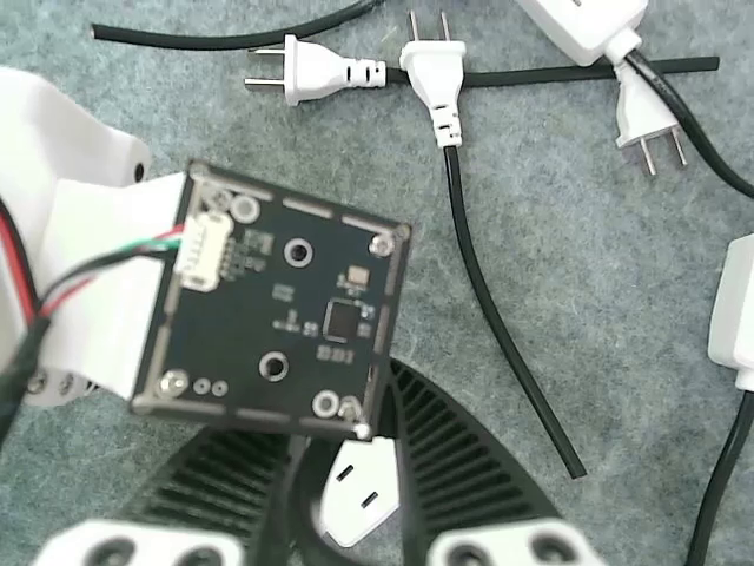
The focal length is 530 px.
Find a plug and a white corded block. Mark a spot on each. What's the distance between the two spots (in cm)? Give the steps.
Plug: pixel (315, 71), depth ≈ 20.0 cm
White corded block: pixel (359, 500), depth ≈ 18.0 cm
Gap across the image ≈ 15.4 cm
Depth gap = 20.0 − 18.0 = 2.0 cm
Straight-line distance = √(gap across the image² + depth gap²) = √(15.4² + 2.0²) = 15.5 cm
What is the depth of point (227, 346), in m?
0.085
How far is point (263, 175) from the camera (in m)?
0.208
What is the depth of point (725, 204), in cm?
20.9
